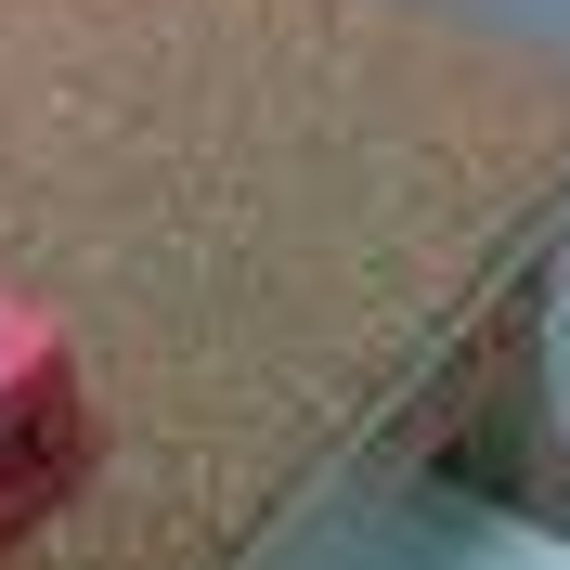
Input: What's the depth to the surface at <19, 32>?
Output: 0.358 m.
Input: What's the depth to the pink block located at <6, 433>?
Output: 0.239 m.
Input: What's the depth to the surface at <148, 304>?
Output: 0.291 m.
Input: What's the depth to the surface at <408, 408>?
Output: 0.286 m.
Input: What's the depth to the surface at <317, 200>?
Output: 0.309 m.
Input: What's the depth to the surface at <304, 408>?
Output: 0.270 m.
